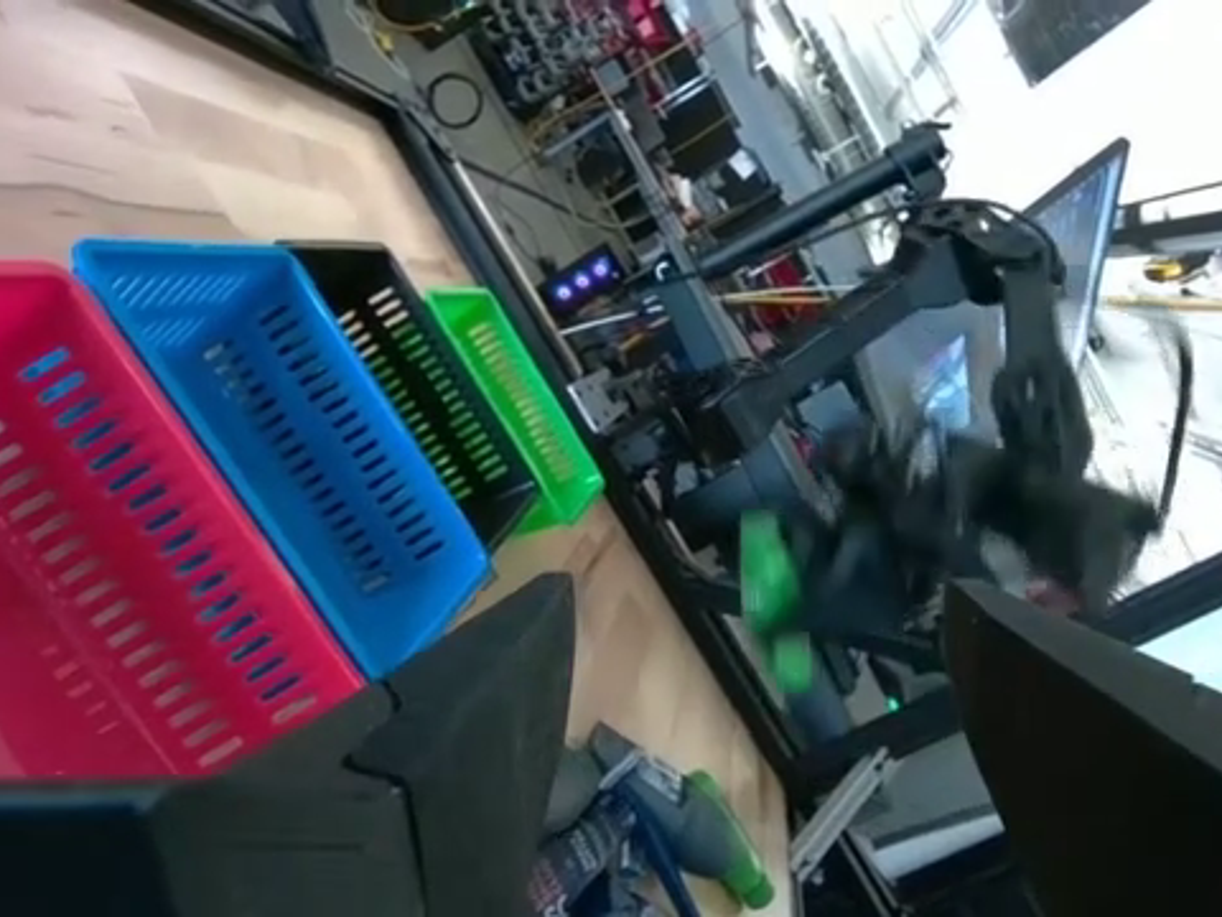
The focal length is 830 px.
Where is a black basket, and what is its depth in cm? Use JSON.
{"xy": [406, 347], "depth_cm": 41.2}
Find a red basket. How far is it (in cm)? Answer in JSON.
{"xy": [100, 645], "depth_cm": 20.9}
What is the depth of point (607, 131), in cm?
359.2
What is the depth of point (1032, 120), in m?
3.364
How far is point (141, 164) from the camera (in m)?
0.342
